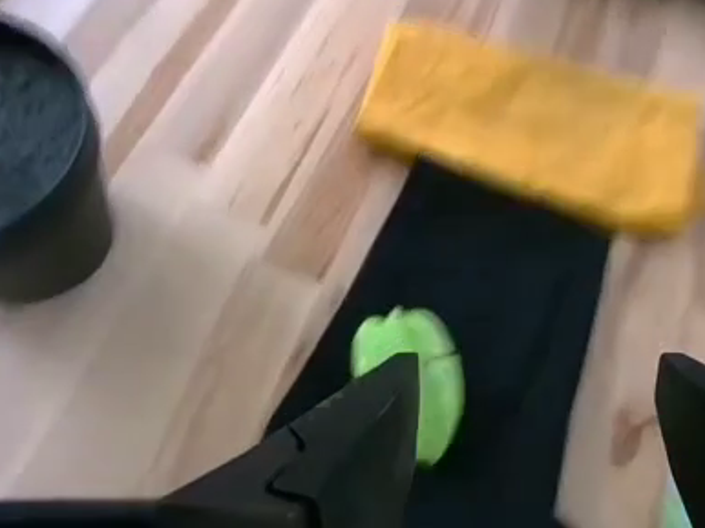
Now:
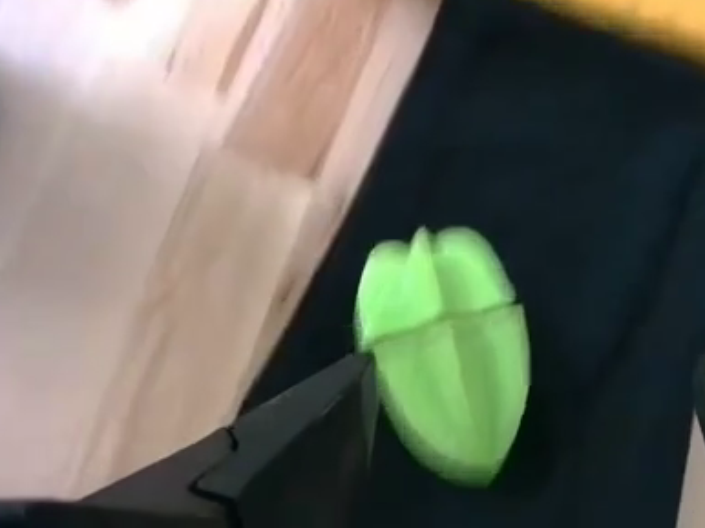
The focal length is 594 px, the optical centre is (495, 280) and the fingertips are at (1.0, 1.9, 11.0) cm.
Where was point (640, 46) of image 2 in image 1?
[531, 205]
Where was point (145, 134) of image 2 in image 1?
[210, 251]
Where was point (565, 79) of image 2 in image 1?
[485, 223]
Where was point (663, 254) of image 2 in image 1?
[547, 328]
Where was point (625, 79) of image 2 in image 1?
[522, 224]
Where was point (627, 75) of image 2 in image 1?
[524, 222]
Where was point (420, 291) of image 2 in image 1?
[397, 343]
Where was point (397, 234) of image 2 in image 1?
[380, 311]
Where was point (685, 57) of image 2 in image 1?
[559, 212]
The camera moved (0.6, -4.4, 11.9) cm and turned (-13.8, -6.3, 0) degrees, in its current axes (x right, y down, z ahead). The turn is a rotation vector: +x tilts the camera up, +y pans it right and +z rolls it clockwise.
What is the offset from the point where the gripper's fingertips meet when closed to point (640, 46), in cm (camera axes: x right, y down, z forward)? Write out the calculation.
Same point in image 1: (531, 205)
Lens distortion: small
Corrected for the turn = (531, 205) rotated by (13.8, 6.3, 0) degrees = (602, 50)
Disparity in x = 602 - 640 = -38 px
Pixels from centre = 602 - 495 = 107 px
Depth = (focal length * move right - pixels from centre * move ahead) / disparity = (594 * 0.6 - 107 * 11.9) / (-38) = (356.4 - 1273.3) / (-38) = -916.9 / (-38) = 24.1 cm
Right of the camera = (x - centre x) * depth / focal length = (640 - 495) * 24.1 / 594 = 5.9 cm
Down from the camera = (y - centre y) * depth / focal length = (46 - 280) * 24.1 / 594 = -9.5 cm
Offset = (right, down, depth) - fingertips = (5.9, -9.5, 24.1) - (1.0, 1.9, 11.0) = (4.9, -11.4, 13.1) cm
Between the fingers? no
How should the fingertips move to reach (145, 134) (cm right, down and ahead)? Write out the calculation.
Same point in image 1: (210, 251)
Lens distortion: small
Corrected for the turn = (210, 251) rotated by (13.8, 6.3, 0) degrees = (277, 108)
Disparity in x = 277 - 145 = 132 px
Pixels from centre = 277 - 495 = -218 px
Depth = (focal length * move right - pixels from centre * move ahead) / disparity = (594 * 0.6 - (-218) * 11.9) / 132 = (356.4 - (-2594.2)) / 132 = 2950.6 / 132 = 22.4 cm
Right of the camera: about -13.4 cm
Down from the camera: about -5.6 cm
Offset = (right, down, depth) - fingertips = (-13.4, -5.6, 22.4) - (1.0, 1.9, 11.0) = (-14.4, -7.5, 11.4) cm
Between the fingers? no
